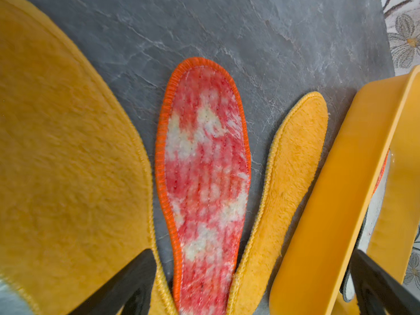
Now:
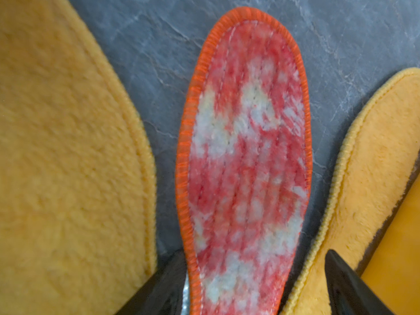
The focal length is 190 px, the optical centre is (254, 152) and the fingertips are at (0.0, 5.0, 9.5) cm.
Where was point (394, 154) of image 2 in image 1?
[306, 150]
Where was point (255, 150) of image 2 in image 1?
[210, 151]
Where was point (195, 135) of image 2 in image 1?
[167, 146]
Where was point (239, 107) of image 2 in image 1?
[196, 124]
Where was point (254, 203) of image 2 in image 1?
[213, 187]
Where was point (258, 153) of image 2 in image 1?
[213, 153]
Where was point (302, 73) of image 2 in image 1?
[237, 97]
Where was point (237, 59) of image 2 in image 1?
[192, 92]
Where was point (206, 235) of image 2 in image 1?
[182, 214]
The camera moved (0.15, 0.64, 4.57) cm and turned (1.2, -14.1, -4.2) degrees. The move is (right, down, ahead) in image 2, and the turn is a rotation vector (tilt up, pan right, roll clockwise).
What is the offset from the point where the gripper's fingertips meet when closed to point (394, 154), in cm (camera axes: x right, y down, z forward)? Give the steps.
Match in image 1: (306, 150)
Lens distortion: small
Without the rotation = (306, 150) rotated by (-1.2, 14.1, 4.2) degrees = (361, 160)
Parallax in x = 361 − 394 = -33 px
Pixels from centre = 361 − 254 = 107 px
Depth = (focal length × move right − pixels from centre × move ahead) / parallax = (190 × 0.15 − 107 × 4.57) / (-33) = (28.5 − 488.99) / (-33) = -460.49 / (-33) = 14.0 cm
Right of the camera = (x − centre x) × depth / focal length = (394 − 254) × 14.0 / 190 = 10.3 cm
Down from the camera = (y − centre y) × depth / focal length = (154 − 152) × 14.0 / 190 = 0.1 cm
From the fingertips = (right, down, depth) − fingertips = (10.3, 0.1, 14.0) − (0.0, 5.0, 9.5) = (10.3, -4.9, 4.5) cm
Between the fingers? no
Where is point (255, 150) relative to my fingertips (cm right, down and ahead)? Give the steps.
Match in image 1: (210, 151)
Lens distortion: small
Without the rotation = (210, 151) rotated by (-1.2, 14.1, 4.2) degrees = (258, 154)
Parallax in y = 154 − 150 = 4 px, too small to triangulate
Estimated depth ≈ 9.3 cm
Right of the camera = (x − centre x) × depth / focal length = (255 − 254) × 9.3 / 190 = 0.0 cm
Down from the camera = (y − centre y) × depth / focal length = (150 − 152) × 9.3 / 190 = -0.1 cm
From the fingertips = (right, down, depth) − fingertips = (0.0, -0.1, 9.3) − (0.0, 5.0, 9.5) = (0.0, -5.1, -0.2) cm
Between the fingers? no
